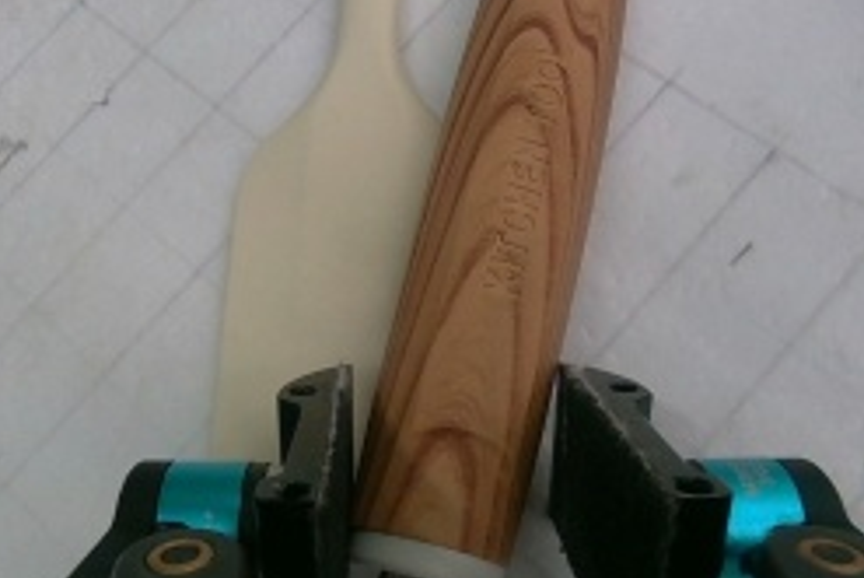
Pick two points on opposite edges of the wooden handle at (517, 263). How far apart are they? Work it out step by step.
Physical size: about 2.0 cm
Endpoints: (416, 239), (576, 277)
Apparent size = sqrt((576 - 416)^2 + (277 - 239)^2) = 164 px
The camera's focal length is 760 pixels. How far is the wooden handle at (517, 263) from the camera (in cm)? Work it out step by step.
Depth = focal length * physical size / apparent size = 760 * 2.0 / 164 = 9.3 cm
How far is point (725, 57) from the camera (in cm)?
11.8
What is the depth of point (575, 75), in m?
0.097
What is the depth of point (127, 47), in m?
0.140
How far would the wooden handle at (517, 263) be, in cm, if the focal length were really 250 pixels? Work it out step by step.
Depth = focal length * physical size / apparent size = 250 * 2.0 / 164 = 3.0 cm
